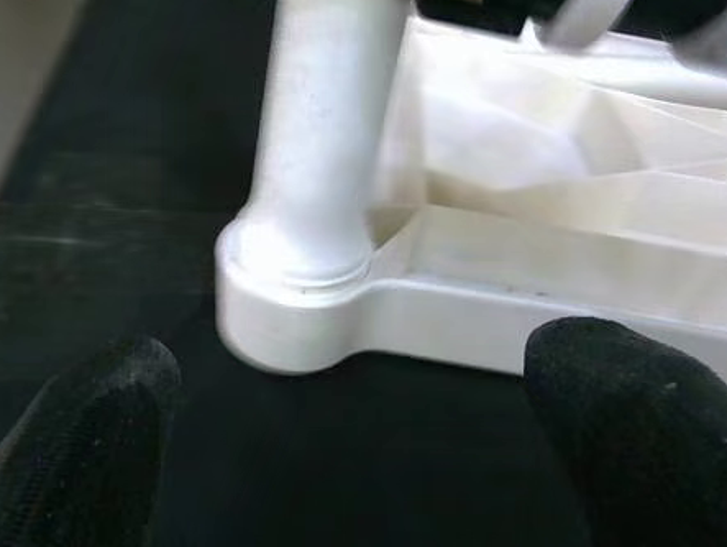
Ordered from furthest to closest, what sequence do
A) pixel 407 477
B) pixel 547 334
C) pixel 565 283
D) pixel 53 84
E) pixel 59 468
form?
1. pixel 53 84
2. pixel 565 283
3. pixel 407 477
4. pixel 547 334
5. pixel 59 468

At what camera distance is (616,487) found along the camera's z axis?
0.080 m

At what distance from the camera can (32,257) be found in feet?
0.924

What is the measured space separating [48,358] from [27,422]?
0.629 ft

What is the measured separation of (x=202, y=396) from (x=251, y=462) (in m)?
0.034

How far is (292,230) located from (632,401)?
0.179 meters

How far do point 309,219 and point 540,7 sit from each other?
106 millimetres

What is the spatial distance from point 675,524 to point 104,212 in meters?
0.293

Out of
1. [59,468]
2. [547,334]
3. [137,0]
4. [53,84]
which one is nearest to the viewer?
[59,468]

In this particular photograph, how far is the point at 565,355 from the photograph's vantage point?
0.094m

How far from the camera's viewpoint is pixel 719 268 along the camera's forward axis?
0.273 metres

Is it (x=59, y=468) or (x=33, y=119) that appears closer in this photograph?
(x=59, y=468)

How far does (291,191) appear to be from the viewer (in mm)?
239

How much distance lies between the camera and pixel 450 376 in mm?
279

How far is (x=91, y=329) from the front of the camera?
0.256m

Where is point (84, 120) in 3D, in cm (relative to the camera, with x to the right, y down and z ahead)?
(-16.1, -8.8, 37.6)

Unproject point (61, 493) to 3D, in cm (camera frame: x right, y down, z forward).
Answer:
(-2.9, 2.1, 6.1)

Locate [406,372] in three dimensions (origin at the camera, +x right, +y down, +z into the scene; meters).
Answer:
(0.017, 0.040, 0.277)

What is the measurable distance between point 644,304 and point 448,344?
0.259ft

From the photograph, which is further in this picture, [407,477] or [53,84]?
[53,84]

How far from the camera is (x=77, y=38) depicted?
45.8 cm

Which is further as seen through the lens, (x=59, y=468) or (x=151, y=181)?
(x=151, y=181)

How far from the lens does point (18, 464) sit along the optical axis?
0.063m
